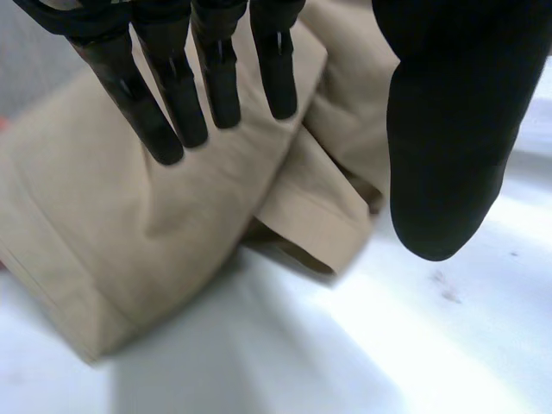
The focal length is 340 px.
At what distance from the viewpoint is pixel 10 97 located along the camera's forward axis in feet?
1.93

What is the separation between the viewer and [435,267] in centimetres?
34.9

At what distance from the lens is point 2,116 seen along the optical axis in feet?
1.93

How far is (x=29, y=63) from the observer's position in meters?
0.58
